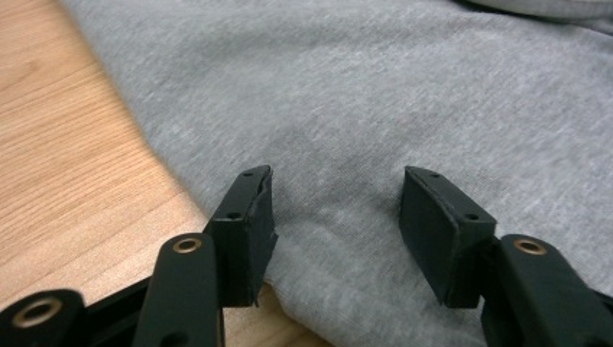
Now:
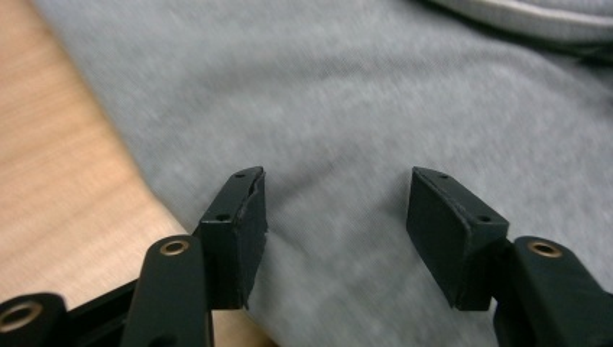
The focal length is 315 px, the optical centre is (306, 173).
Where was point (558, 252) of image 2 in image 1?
on the gripper
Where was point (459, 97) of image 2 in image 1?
[539, 103]
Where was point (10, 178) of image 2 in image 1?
[92, 170]
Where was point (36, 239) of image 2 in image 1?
[115, 229]
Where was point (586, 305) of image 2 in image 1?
on the gripper
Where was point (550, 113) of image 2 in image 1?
out of view
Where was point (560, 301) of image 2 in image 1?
on the gripper
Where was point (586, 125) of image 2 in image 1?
out of view
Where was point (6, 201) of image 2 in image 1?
[89, 192]
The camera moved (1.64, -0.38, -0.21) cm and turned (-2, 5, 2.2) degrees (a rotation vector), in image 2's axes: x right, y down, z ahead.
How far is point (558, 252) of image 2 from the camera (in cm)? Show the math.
Match in image 1: it moves with the camera, so can't triangulate
Depth by eye ≈ 6.2 cm
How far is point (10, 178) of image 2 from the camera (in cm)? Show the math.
Match in image 1: (92, 170)
Lens distortion: small
With the camera's turn undone = (92, 170) rotated by (2, -5, -2.2) degrees = (49, 168)
Parallax in x = 49 − 10 = 39 px
Pixels from centre = 49 − 306 = -257 px
Depth = (focal length × move right − pixels from centre × move ahead) / parallax = (315 × 1.64 − (-257) × (-0.21)) / 39 = (516.6 − 53.97) / 39 = 462.63 / 39 = 11.9 cm
